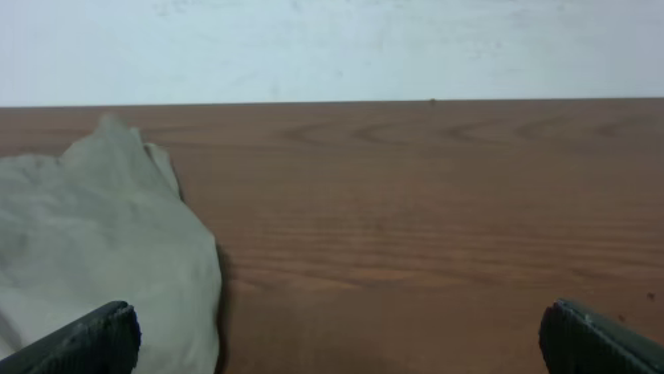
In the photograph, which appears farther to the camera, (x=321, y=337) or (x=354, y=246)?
(x=354, y=246)

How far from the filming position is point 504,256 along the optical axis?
0.349m

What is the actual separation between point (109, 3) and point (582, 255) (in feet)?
1.943

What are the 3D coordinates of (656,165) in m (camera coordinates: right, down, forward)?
(0.356, -0.024, 0.458)

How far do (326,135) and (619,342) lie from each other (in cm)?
46.6

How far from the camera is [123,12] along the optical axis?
1.771ft

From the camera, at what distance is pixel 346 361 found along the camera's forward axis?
0.902 feet

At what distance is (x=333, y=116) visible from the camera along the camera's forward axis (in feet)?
1.878

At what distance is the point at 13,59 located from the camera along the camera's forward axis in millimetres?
571

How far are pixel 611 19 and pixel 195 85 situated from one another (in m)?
0.565

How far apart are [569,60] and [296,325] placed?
0.523 meters

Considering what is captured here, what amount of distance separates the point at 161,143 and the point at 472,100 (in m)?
0.421

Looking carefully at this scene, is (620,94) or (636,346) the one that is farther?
(620,94)

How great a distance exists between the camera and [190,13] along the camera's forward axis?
541 millimetres

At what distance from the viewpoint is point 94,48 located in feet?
1.851

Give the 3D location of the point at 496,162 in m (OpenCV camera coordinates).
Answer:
(0.181, -0.027, 0.469)

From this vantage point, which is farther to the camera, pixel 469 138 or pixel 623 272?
pixel 469 138

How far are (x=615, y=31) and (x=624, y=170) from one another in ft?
0.743

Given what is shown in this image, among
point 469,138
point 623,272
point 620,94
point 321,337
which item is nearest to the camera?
point 321,337

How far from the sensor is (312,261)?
0.348m

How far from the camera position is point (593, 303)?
1.009 ft

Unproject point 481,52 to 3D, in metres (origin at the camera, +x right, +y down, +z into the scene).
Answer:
(0.202, -0.181, 0.568)

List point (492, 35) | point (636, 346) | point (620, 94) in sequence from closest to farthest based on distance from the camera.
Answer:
1. point (636, 346)
2. point (492, 35)
3. point (620, 94)
